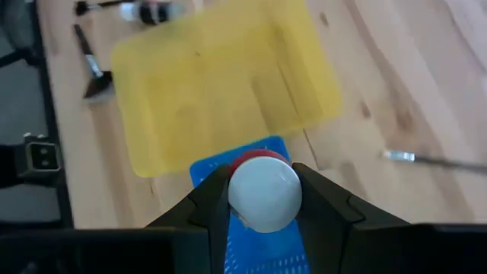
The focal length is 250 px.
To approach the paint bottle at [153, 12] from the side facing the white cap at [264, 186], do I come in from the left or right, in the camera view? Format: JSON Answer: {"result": "right"}
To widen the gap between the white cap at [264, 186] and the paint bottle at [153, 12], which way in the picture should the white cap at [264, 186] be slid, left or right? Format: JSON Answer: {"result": "right"}
